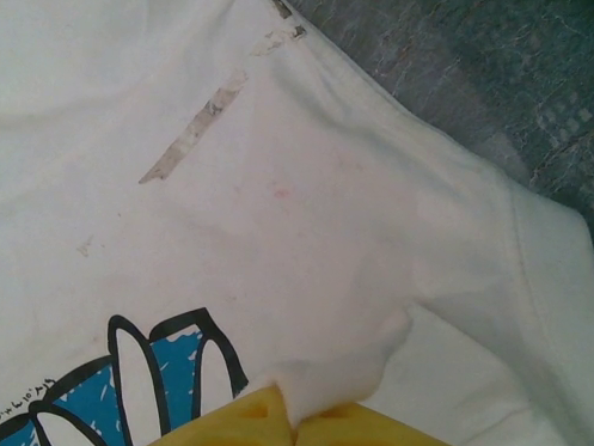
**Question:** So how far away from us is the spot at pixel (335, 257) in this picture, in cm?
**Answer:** Around 20.3 centimetres

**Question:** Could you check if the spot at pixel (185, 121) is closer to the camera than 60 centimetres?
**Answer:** Yes

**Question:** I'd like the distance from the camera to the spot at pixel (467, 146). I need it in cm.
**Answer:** Around 18.6 centimetres

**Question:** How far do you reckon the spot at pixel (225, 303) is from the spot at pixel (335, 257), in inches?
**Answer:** Around 2.3 inches

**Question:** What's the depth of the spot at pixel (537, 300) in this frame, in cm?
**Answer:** Around 17.4 centimetres

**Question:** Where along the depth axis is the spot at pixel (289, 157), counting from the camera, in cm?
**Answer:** Around 21.2 centimetres

